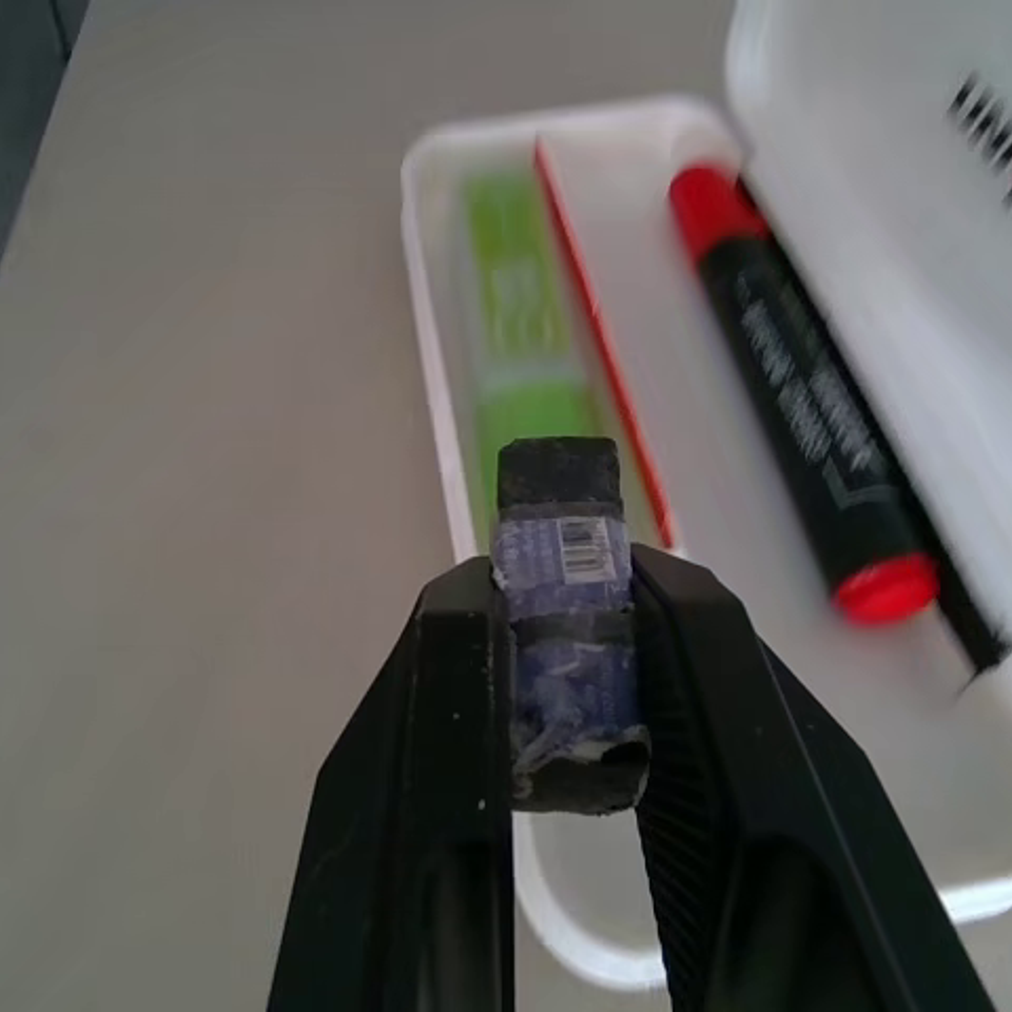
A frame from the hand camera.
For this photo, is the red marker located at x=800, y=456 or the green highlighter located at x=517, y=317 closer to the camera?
The red marker
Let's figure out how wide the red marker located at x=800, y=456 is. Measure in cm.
1.8cm
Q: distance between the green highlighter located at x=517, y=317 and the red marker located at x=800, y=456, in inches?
2.8in
